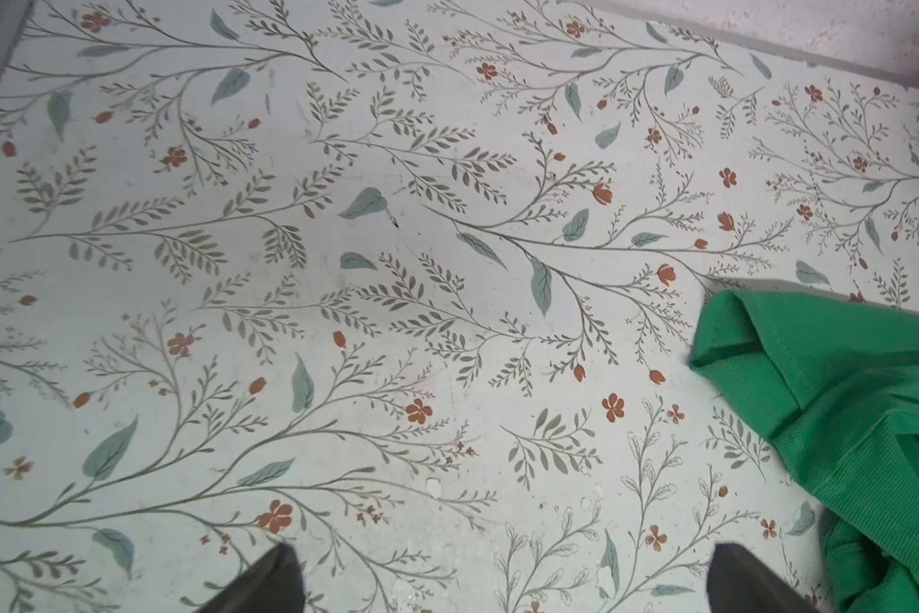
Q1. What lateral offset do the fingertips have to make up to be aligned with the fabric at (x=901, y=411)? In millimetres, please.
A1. right 248 millimetres

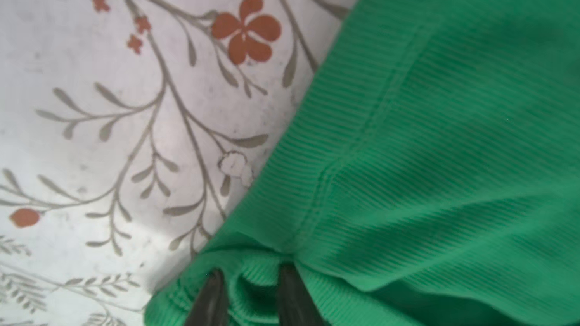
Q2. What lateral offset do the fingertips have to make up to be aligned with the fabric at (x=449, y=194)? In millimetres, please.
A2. right 59 millimetres

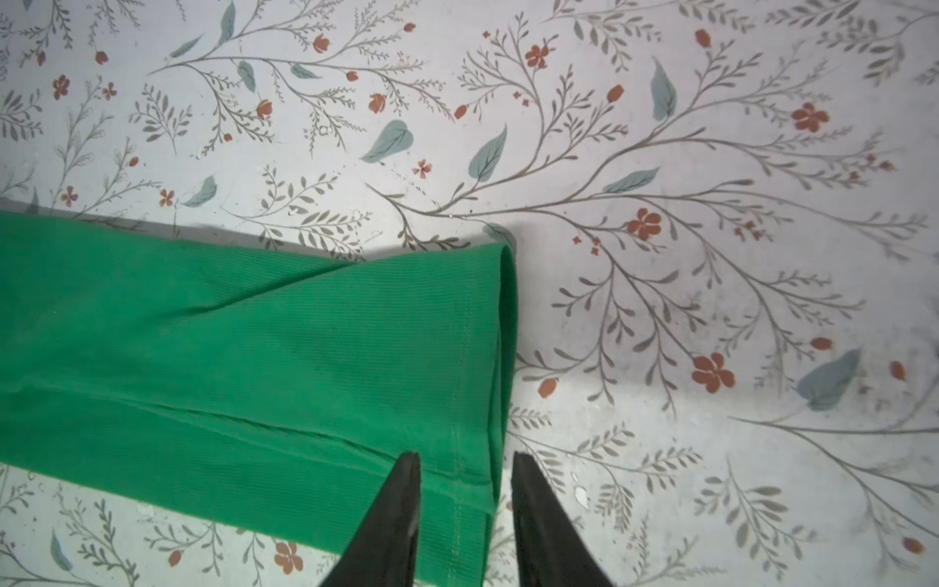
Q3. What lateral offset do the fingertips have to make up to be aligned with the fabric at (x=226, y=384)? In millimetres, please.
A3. left 132 millimetres

